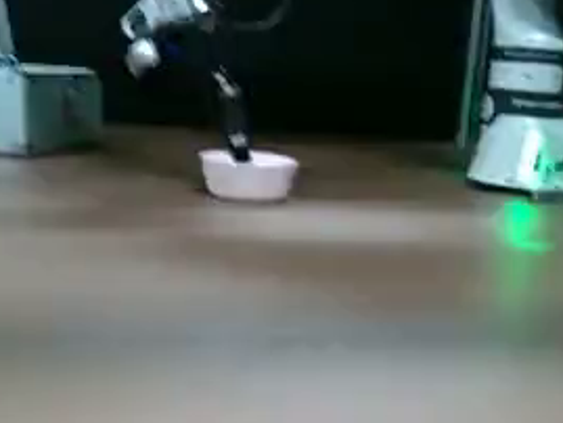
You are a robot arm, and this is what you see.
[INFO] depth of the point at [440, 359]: 0.50 m
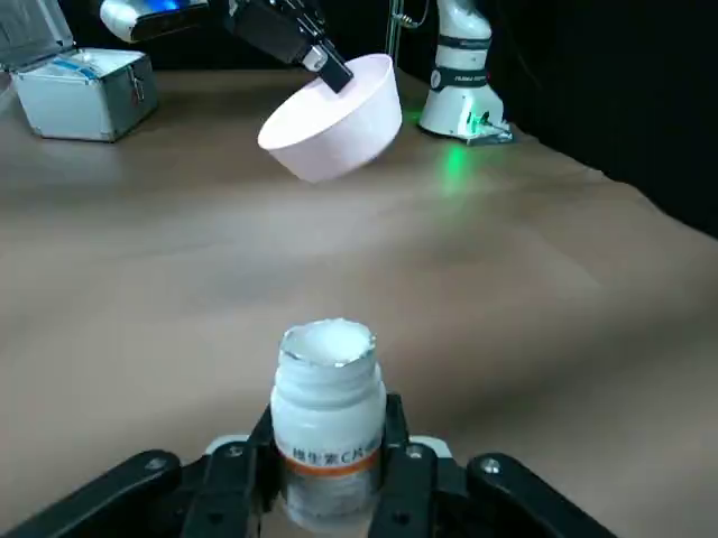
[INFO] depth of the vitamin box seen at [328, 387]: 0.11 m
